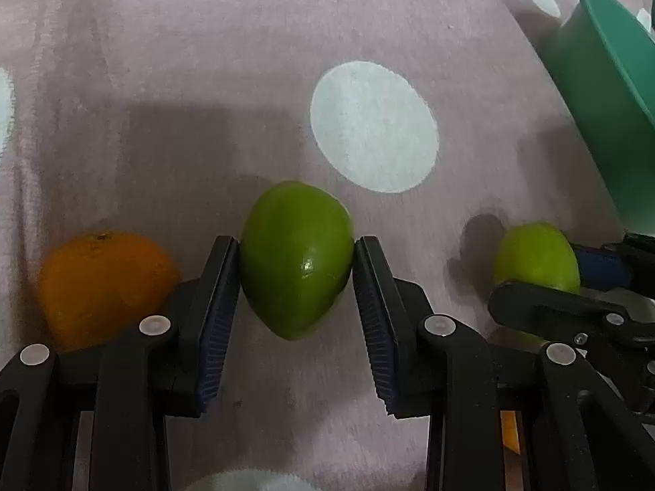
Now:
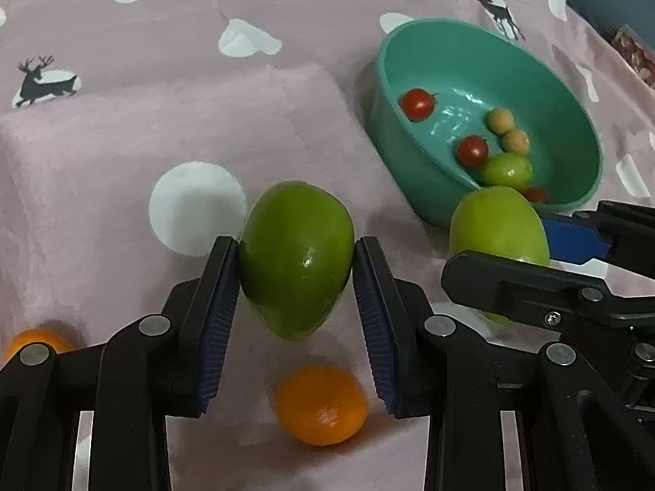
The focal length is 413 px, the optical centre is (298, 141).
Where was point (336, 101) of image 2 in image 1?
[520, 40]
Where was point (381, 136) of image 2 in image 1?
[573, 93]
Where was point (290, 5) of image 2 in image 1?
out of view
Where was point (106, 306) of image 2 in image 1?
hidden
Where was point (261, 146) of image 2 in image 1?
[444, 66]
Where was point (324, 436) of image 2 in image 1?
hidden
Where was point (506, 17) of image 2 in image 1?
hidden
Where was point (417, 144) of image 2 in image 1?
[638, 111]
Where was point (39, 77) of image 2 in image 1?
out of view
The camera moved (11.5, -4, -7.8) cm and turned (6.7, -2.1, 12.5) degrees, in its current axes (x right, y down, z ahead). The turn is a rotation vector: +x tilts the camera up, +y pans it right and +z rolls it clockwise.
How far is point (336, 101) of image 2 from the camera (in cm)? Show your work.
Match in image 1: (520, 40)
Lens distortion: too large to triangulate
Estimated depth ≈ 32.8 cm
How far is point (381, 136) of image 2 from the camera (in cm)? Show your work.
Match in image 1: (573, 93)
Lens distortion: too large to triangulate
Estimated depth ≈ 29.7 cm
